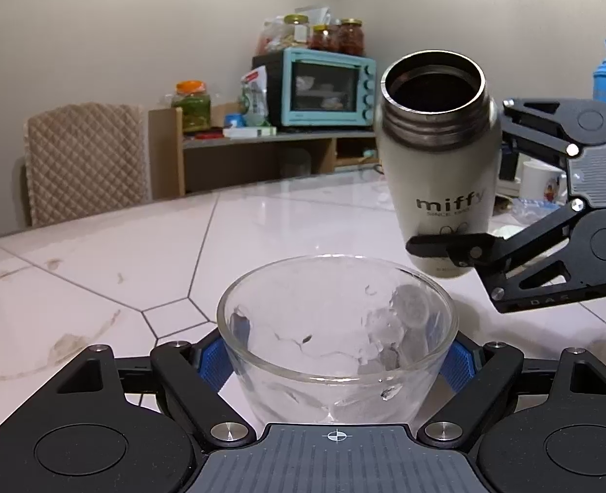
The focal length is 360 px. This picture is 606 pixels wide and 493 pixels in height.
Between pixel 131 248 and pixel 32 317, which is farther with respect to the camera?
pixel 131 248

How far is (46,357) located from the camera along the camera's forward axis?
8.20 inches

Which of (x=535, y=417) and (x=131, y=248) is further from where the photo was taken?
(x=131, y=248)

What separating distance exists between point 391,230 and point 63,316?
0.387 meters

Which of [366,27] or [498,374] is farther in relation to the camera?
[366,27]

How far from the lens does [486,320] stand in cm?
27.0

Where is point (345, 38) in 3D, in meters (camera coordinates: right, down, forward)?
(0.156, -0.835, 1.307)

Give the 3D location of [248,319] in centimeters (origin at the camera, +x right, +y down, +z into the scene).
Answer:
(-1.9, 2.6, 12.8)

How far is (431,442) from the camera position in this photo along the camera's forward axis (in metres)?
0.059

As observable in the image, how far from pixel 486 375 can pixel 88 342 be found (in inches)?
10.15

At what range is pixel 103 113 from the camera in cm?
100.0

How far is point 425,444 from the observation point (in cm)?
6.0

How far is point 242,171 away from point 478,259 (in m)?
1.352

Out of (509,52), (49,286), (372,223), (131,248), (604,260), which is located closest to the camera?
(604,260)

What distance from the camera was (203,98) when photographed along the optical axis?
1.167 metres

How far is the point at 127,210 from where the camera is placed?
537 millimetres

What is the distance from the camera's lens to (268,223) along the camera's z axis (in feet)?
1.601

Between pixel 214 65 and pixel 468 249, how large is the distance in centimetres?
138.5

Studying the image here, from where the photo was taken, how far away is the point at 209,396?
7.8 centimetres

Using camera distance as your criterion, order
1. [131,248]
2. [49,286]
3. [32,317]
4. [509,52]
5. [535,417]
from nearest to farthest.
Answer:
[535,417]
[32,317]
[49,286]
[131,248]
[509,52]

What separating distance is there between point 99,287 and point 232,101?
123.0cm

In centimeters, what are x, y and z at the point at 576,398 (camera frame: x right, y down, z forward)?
(5.8, 3.4, 5.8)

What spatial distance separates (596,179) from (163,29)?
1.411m
